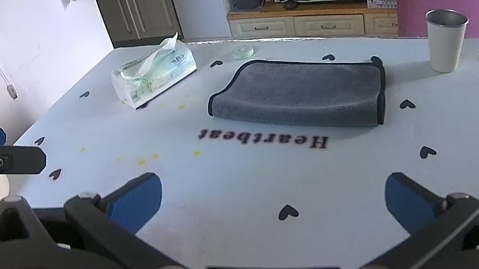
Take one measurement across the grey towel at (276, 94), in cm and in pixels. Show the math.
Physical size ≈ 29.9 cm
Edges: (211, 96), (384, 91)
Apparent size = √((384 − 211)² + (96 − 91)²) = 173 px
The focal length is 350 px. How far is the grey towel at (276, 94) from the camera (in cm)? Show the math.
Distance = focal length × physical size / apparent size = 350 × 29.9 / 173 = 60.5 cm
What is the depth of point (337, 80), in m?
0.630
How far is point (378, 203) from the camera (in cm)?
40.2
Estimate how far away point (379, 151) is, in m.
0.476
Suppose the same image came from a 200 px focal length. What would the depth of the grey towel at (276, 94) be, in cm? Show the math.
Distance = focal length × physical size / apparent size = 200 × 29.9 / 173 = 34.6 cm
